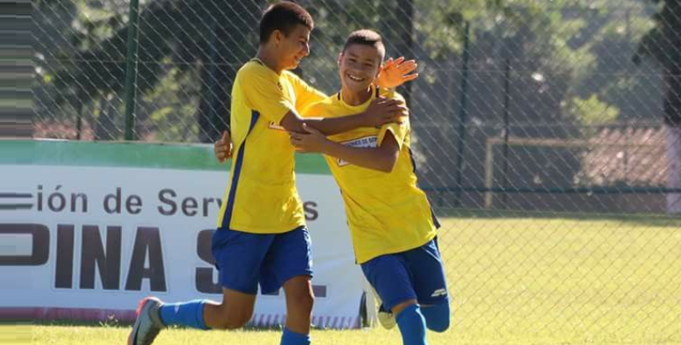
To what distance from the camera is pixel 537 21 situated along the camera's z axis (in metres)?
54.9

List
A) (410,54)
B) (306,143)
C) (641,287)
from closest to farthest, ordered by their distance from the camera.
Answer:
(306,143)
(641,287)
(410,54)

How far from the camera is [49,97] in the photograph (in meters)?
21.8

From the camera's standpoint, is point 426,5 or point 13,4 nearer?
point 13,4

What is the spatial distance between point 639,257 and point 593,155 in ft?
74.0

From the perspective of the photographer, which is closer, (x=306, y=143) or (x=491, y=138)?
(x=306, y=143)

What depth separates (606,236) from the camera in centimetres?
3400

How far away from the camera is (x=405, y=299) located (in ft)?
37.5

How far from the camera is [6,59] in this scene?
34.3 feet

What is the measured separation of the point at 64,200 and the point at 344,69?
526 cm

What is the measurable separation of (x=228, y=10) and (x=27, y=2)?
5.29m

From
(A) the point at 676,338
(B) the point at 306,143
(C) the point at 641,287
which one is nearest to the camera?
(B) the point at 306,143

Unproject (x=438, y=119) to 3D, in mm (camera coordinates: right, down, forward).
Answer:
(1930, -1037, 48625)

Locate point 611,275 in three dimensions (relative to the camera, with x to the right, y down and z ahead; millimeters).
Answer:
(2702, 1029, 24625)

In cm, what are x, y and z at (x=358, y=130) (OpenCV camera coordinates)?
(9, -20, 1175)

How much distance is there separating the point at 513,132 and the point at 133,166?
107ft

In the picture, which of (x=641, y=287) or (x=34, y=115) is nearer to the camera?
(x=34, y=115)

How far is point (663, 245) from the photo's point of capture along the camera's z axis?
30875 mm

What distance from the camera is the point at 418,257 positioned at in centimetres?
1195

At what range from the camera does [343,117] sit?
11.4 metres

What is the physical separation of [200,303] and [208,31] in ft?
23.2

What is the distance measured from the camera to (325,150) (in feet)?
37.0

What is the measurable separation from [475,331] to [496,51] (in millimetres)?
36143
